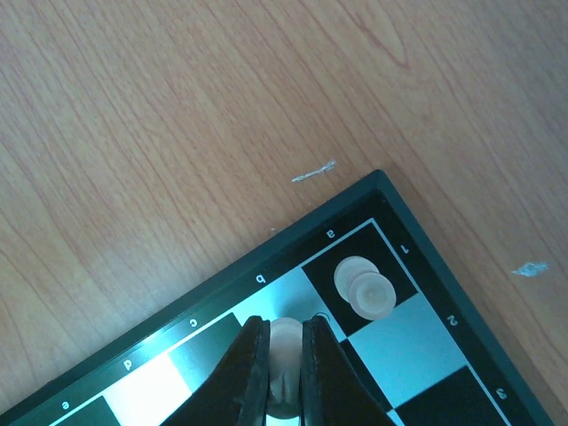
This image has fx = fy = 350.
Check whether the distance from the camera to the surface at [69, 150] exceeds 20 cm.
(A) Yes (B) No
B
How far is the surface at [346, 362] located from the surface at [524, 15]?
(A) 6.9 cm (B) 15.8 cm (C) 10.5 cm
B
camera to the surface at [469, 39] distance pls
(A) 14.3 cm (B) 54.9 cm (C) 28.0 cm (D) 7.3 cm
A
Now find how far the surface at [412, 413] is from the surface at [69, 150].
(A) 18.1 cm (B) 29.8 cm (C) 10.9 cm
A
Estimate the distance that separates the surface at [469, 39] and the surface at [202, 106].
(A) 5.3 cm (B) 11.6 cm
B
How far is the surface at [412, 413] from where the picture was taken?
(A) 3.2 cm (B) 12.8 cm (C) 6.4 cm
B
